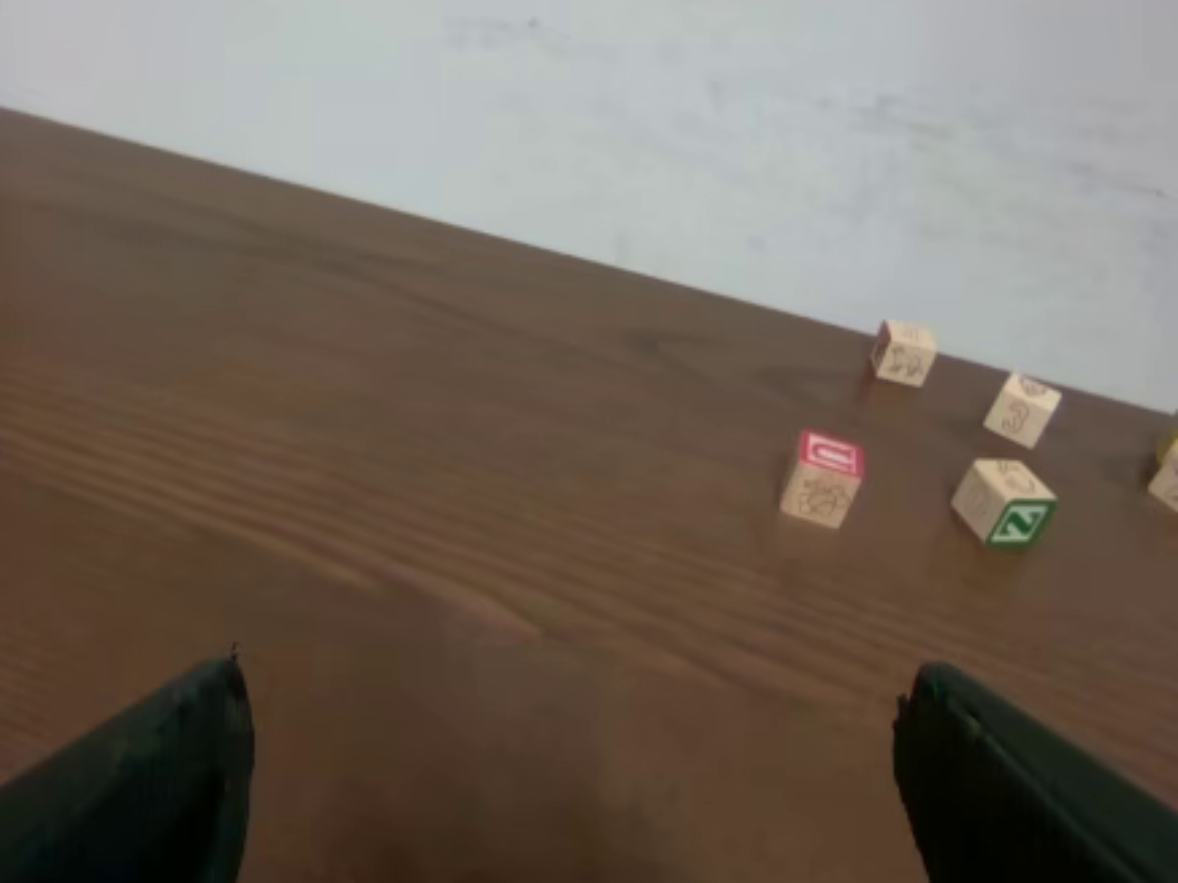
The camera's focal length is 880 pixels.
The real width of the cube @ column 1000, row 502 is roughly 4.5 centimeters.
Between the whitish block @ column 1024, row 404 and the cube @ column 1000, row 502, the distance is 11.4 centimeters.
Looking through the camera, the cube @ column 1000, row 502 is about 42.0 centimeters away.
